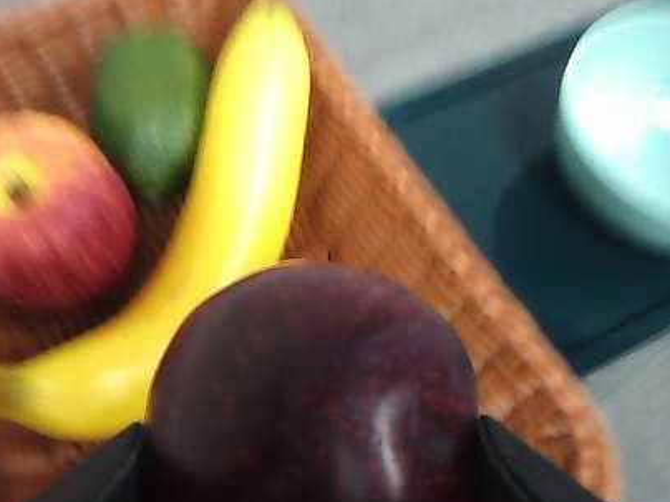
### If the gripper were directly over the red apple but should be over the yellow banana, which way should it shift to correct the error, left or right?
Right.

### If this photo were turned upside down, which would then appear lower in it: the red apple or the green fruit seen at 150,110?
The green fruit.

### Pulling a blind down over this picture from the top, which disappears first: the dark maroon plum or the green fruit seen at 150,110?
The green fruit.

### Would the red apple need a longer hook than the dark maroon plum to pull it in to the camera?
Yes.

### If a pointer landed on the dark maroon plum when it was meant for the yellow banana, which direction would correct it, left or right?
Left.

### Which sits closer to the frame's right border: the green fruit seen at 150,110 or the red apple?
The green fruit.

